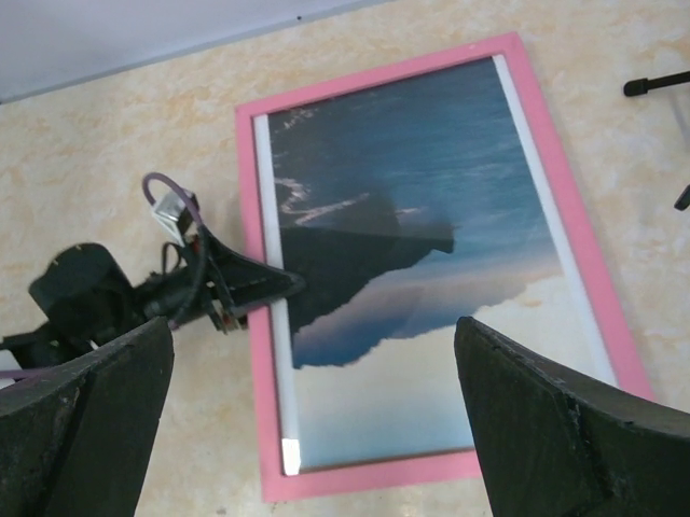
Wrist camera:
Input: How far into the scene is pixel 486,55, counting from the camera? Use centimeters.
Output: 55 cm
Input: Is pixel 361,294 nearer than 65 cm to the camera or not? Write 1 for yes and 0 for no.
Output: 1
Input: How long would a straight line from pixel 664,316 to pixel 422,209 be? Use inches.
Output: 9 in
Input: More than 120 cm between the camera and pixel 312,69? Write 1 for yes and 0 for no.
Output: 0
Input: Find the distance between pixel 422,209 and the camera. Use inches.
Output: 20 in
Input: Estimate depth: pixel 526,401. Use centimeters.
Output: 10 cm
